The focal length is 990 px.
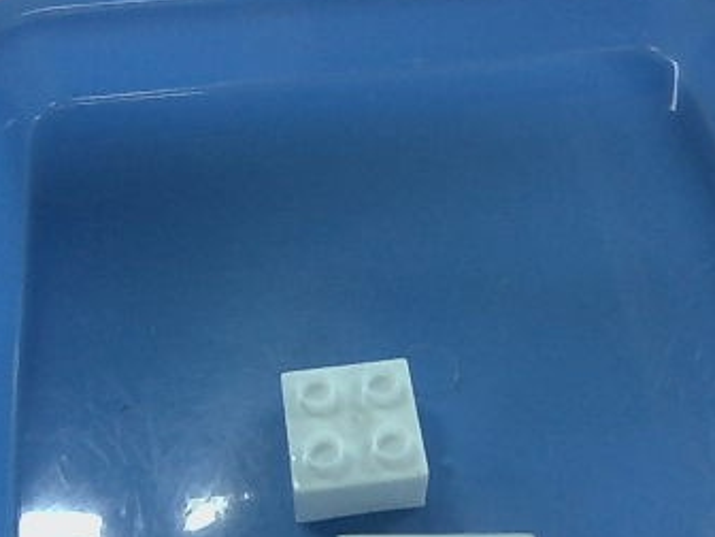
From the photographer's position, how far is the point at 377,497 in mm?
236

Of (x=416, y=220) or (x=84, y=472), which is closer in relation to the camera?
(x=84, y=472)

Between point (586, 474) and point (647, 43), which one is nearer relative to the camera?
point (586, 474)

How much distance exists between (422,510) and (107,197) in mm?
135

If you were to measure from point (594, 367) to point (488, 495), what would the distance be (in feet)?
0.160

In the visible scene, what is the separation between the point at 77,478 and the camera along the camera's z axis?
24.9 cm

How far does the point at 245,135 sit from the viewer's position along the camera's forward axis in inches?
12.47

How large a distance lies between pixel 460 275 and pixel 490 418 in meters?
0.046

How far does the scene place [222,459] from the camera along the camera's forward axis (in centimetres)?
25.3

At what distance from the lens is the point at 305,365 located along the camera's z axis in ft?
0.882

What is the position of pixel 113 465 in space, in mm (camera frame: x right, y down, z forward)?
(-62, 50, 251)

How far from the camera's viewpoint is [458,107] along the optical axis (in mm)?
326

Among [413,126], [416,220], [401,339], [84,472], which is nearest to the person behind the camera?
[84,472]

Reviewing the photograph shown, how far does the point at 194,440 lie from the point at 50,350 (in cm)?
4.9

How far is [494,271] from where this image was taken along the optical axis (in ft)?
0.944

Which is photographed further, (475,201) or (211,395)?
(475,201)

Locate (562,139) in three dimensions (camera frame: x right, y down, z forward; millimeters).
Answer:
(66, -41, 318)

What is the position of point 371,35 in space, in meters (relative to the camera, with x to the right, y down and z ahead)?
(0.005, -0.077, 0.326)

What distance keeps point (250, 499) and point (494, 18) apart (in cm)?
17.8

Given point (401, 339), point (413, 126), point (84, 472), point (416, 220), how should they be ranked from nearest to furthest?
point (84, 472) < point (401, 339) < point (416, 220) < point (413, 126)

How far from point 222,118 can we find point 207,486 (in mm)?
126

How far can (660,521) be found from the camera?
244 millimetres

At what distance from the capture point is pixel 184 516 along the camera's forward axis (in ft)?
0.798
